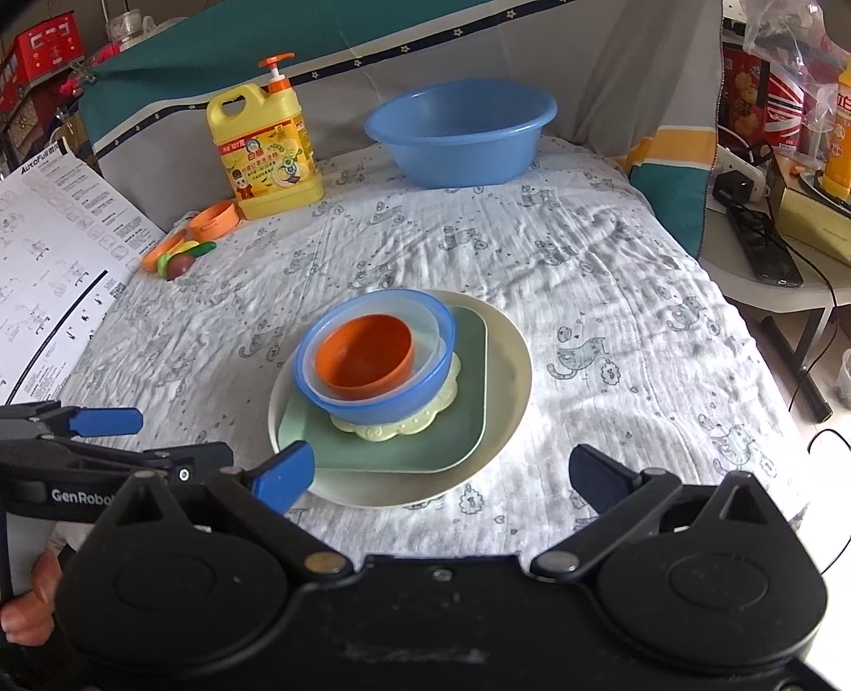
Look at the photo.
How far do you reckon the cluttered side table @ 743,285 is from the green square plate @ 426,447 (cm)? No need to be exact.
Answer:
Around 44 cm, point to point.
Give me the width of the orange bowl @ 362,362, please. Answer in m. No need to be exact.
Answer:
Looks like 0.07 m.
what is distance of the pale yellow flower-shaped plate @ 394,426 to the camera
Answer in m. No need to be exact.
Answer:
The camera is 0.24 m from the pale yellow flower-shaped plate @ 394,426.
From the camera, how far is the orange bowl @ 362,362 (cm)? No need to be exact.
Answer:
Its depth is about 26 cm.
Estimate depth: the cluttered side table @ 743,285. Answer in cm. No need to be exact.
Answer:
About 38 cm from the camera.
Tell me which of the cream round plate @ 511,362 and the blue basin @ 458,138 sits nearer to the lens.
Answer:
Pretty sure it's the cream round plate.
